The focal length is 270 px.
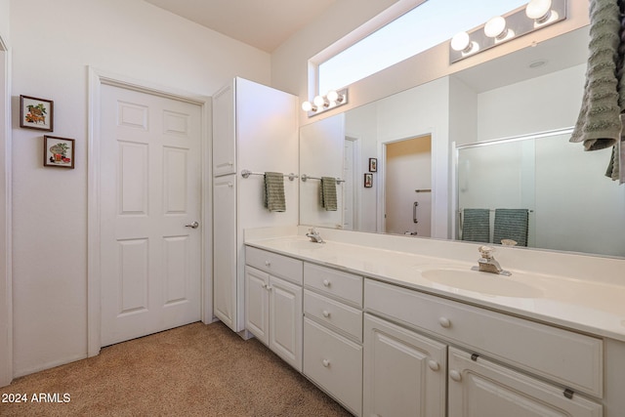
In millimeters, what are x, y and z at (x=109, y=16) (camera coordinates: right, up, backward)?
(-1489, 1414, -1979)

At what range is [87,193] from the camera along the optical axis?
1884 mm

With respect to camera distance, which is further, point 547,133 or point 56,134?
point 56,134

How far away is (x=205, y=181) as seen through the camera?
8.00ft

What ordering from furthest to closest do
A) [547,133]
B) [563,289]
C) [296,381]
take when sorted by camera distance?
1. [296,381]
2. [547,133]
3. [563,289]

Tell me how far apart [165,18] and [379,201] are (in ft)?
7.48

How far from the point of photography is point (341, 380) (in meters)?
1.33

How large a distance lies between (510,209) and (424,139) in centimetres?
58

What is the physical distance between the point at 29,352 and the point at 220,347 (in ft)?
3.79

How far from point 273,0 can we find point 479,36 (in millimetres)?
1548

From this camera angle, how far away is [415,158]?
1643 mm

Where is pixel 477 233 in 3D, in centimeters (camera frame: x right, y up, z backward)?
(84, -13, -138)

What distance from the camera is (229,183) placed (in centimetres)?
216

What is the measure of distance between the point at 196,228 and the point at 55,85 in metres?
1.36

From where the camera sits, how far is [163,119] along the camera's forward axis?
7.45 ft

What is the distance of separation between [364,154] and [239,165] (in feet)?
3.15

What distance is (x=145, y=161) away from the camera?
86.4 inches

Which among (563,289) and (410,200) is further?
(410,200)

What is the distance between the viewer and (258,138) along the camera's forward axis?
221cm

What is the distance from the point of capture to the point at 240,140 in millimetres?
2107

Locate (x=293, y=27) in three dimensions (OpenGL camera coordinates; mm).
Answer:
(-171, 1624, -2420)

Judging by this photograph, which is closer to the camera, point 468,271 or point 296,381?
point 468,271

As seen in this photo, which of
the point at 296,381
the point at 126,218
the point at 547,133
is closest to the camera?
the point at 547,133
